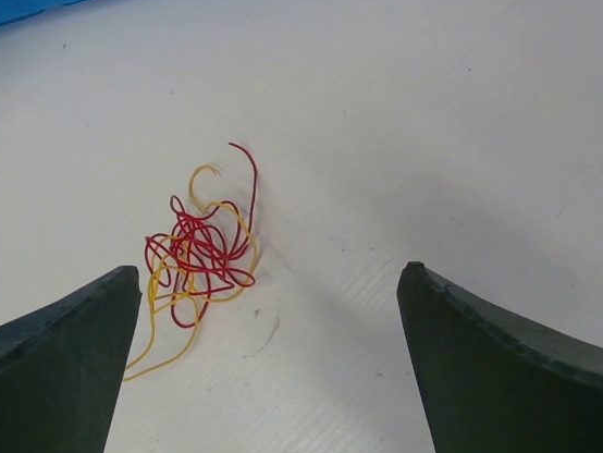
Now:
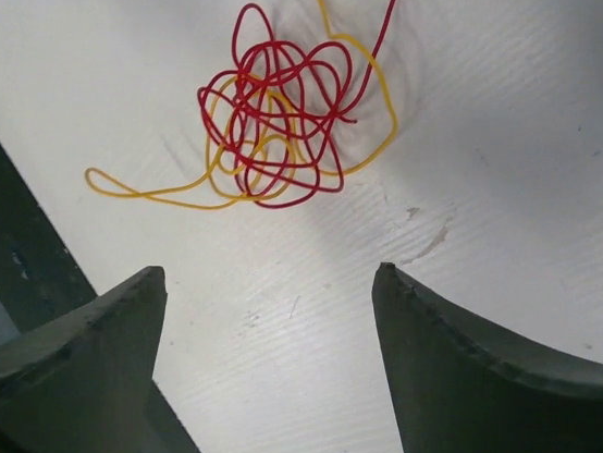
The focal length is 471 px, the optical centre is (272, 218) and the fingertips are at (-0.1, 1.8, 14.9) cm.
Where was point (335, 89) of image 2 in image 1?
[222, 244]
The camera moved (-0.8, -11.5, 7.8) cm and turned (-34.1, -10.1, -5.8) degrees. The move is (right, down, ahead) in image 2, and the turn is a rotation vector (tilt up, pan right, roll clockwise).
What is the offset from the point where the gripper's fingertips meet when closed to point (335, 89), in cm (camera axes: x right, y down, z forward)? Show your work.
Match in image 1: (222, 244)
Lens distortion: small
Corrected for the turn = (222, 244) rotated by (34.1, 10.1, 5.8) degrees = (320, -66)
Disparity in y = -66 − 89 = -155 px
Pixels from centre = -66 − 218 = -284 px
Depth = (focal length × move down − pixels from centre × move ahead) / disparity = (471 × (-11.5) − (-284) × 7.8) / (-155) = (-5416.5 − (-2215.2)) / (-155) = -3201.3 / (-155) = 20.7 cm
Right of the camera = (x − centre x) × depth / focal length = (335 − 272) × 20.7 / 471 = 2.8 cm
Down from the camera = (y − centre y) × depth / focal length = (89 − 218) × 20.7 / 471 = -5.7 cm
From the fingertips = (right, down, depth) − fingertips = (2.8, -5.7, 20.7) − (-0.1, 1.8, 14.9) = (2.9, -7.5, 5.8) cm
Would the fingertips close on that exact spot? no
